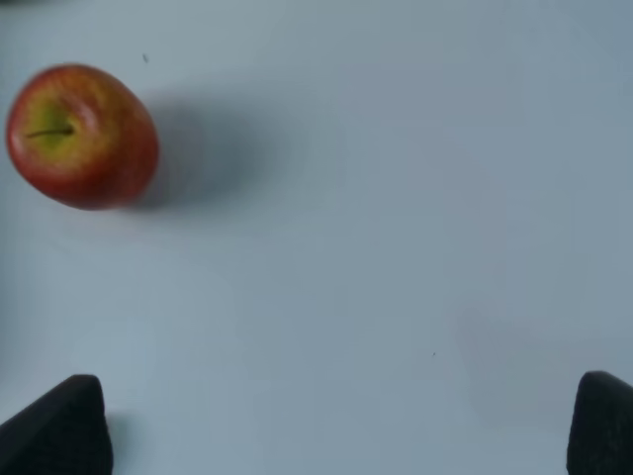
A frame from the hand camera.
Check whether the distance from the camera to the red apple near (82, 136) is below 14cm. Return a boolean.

false

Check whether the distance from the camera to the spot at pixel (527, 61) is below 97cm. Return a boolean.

true

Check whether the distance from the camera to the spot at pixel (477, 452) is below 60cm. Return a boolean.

true

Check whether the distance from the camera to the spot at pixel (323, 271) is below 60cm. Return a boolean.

true

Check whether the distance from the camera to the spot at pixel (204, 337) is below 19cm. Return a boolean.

false

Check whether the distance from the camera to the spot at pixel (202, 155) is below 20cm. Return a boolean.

false

